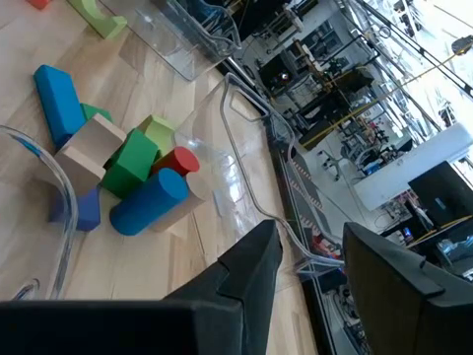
Query: Split the photo with one vertical cut so the red cylinder at <179, 159> and the pale unpainted wooden block at <98, 139> land in different parts: is the red cylinder at <179, 159> in the right or left part?
Result: right
Query: Which image half, right or left, should the arm drop a lid in so it is on the other side from the light green block at <109, 25>?
Result: right
Query: When the red cylinder at <179, 159> is spotted after the pale unpainted wooden block at <98, 139> during a straight side-to-side glance across the photo, toward which side, left or right, is the glance moving?
Result: right
Query: To get the light green block at <109, 25> more centred, should the arm rotate the camera a bit right?
Result: no
Query: Which of the light green block at <109, 25> or the pale unpainted wooden block at <98, 139> could the wrist camera touch with a longer straight move?
Result: the light green block
